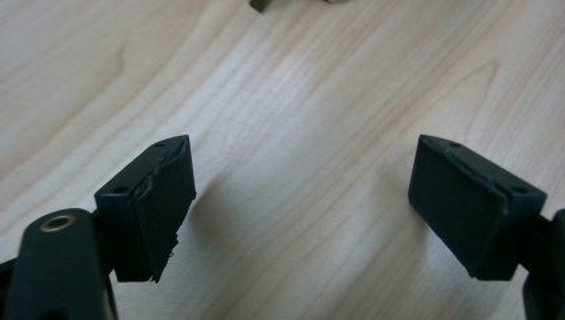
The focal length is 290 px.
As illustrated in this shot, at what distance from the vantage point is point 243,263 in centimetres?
9.8

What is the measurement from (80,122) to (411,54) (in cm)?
14.5

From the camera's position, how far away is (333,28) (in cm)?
13.4

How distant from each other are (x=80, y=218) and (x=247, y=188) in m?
0.057

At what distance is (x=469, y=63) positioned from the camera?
125mm

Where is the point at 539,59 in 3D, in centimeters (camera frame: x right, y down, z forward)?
(11.1, -4.4, 12.4)

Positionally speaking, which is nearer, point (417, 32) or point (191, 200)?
point (191, 200)

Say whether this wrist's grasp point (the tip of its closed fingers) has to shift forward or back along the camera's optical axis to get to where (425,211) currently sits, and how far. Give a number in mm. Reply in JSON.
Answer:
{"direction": "back", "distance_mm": 29}

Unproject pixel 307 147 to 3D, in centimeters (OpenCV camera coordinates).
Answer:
(0.9, -0.5, 11.3)

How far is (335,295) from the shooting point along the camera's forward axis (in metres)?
0.093

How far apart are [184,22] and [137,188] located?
10.7 cm

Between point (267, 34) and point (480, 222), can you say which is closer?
point (480, 222)

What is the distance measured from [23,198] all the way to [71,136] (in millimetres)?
28

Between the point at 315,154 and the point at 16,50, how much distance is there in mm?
148

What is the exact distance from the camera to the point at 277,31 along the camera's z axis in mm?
134

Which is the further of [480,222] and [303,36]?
[303,36]

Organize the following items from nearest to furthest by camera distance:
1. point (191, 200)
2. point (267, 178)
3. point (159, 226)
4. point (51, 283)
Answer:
point (51, 283), point (159, 226), point (191, 200), point (267, 178)

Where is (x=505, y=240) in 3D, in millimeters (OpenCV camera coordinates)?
(46, 16, 59)

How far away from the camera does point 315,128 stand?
116 millimetres

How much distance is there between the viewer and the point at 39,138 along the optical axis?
0.388 ft

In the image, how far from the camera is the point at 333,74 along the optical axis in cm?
12.5

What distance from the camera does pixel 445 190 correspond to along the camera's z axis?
73 mm

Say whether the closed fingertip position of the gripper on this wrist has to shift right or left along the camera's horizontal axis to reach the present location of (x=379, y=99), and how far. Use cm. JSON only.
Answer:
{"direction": "right", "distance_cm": 3.0}

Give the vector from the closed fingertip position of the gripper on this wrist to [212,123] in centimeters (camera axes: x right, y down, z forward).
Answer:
(-3.8, -1.7, 0.6)

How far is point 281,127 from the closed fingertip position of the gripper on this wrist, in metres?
0.019

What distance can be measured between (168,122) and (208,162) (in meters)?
0.025

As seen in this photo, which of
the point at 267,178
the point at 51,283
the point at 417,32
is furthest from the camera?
the point at 417,32
